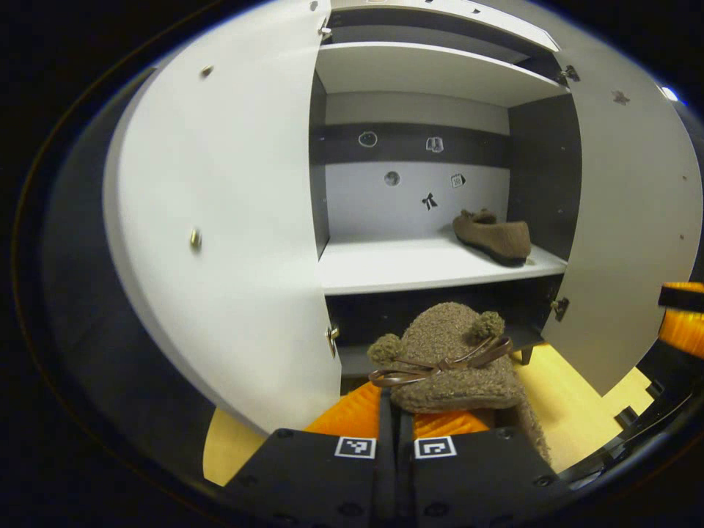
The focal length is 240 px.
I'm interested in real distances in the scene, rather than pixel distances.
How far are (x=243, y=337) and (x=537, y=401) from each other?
1.932 feet

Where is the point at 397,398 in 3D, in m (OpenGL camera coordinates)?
(0.019, -0.074, -0.094)

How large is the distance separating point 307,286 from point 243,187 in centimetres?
16.1

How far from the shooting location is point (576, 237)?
0.28m

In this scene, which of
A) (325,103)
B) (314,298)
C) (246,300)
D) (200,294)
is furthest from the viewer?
(325,103)

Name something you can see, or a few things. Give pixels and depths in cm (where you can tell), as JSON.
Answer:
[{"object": "brown shoe", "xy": [451, 359]}, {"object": "open shelf", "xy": [396, 265], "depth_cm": 39.9}]

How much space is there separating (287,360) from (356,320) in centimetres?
37.7

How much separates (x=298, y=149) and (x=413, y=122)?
15.43 inches

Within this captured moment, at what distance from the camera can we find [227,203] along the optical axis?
0.372ft

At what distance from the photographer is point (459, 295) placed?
0.59 metres

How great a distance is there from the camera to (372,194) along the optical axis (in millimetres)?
554

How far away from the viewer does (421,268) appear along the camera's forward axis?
14.94 inches

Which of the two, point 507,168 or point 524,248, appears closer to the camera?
point 524,248

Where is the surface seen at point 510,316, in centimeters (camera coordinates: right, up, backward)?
(38.6, -15.0, -46.7)

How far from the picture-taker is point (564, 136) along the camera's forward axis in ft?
0.80

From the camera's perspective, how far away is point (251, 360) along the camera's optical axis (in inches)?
4.87

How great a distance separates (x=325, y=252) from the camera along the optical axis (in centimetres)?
49.8

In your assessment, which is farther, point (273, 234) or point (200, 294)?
point (273, 234)
